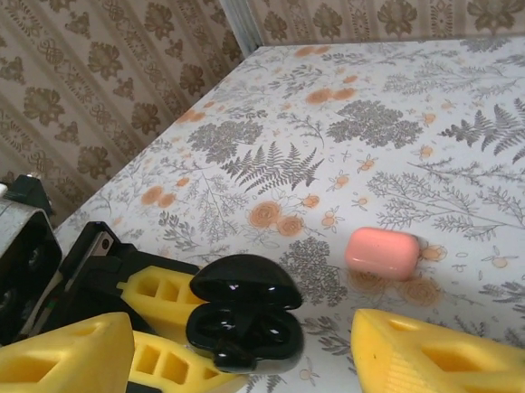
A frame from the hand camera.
Fingertips to the lid near [242, 278], what's the distance in metres? Round it. Reply in plain English.
Answer:
Straight-line range from the fingertips to the lid near [242, 278]: 0.05 m.
Robot, how far forward along the gripper's axis is the small salmon-pink case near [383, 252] from your fingertips in metres? Round it. Use a full sentence.
Answer:
Along the gripper's pointing direction, the small salmon-pink case lies ahead of the fingertips by 0.18 m.
Looking at the image, is the small salmon-pink case situated on the gripper's left or right? Use a full sentence.
Answer:
Aligning the TCP with the small salmon-pink case requires a shift to the right.
